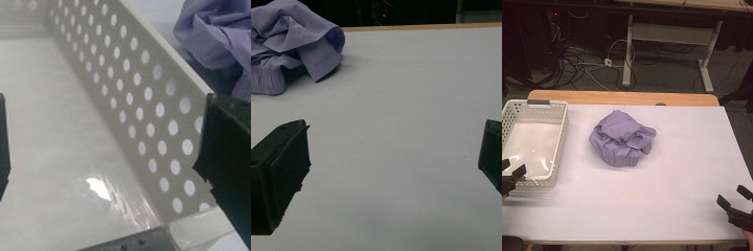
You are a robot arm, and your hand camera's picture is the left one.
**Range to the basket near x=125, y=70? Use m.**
about 0.240 metres

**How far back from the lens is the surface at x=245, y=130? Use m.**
about 0.091 metres

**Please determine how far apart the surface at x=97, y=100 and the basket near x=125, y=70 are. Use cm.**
about 4.6 centimetres

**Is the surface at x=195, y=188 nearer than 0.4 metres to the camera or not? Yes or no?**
yes

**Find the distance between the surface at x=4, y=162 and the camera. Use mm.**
about 98 millimetres

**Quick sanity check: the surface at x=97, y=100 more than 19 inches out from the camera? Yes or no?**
no

